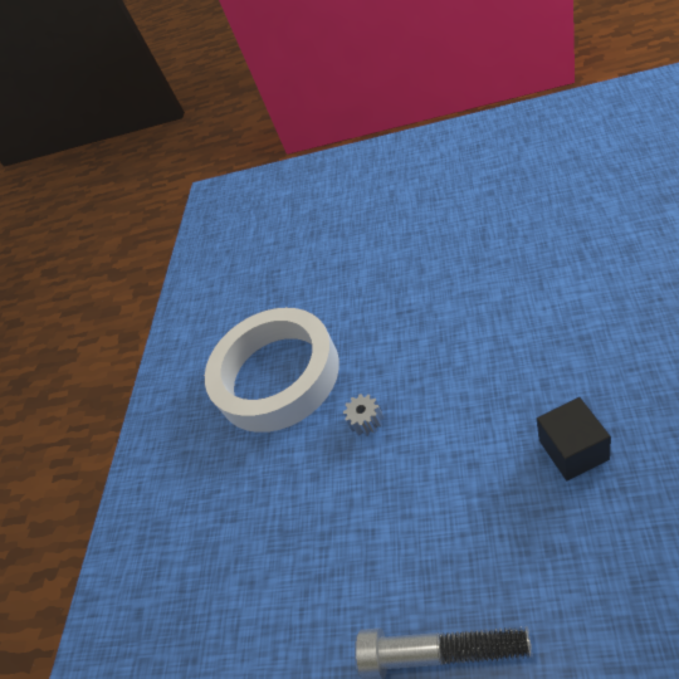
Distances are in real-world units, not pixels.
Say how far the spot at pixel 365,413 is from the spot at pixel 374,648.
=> 154 millimetres
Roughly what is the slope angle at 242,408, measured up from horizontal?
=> 2°
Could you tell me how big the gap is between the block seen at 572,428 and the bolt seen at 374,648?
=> 91 millimetres
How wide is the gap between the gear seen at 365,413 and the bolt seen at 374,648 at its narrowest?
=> 131 millimetres
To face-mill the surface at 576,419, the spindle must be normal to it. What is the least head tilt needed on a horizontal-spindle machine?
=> 90°
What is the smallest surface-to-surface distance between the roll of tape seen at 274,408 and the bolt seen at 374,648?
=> 162 millimetres
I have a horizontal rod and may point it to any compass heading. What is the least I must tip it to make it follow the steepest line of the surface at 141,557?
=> 0°
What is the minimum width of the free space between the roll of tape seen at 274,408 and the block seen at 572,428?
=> 159 millimetres
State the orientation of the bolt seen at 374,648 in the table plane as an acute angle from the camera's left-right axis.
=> 2°
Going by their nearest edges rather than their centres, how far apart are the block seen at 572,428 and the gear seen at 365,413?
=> 109 millimetres
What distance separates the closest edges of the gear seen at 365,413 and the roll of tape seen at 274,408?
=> 28 millimetres
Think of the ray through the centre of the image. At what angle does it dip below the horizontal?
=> 47°
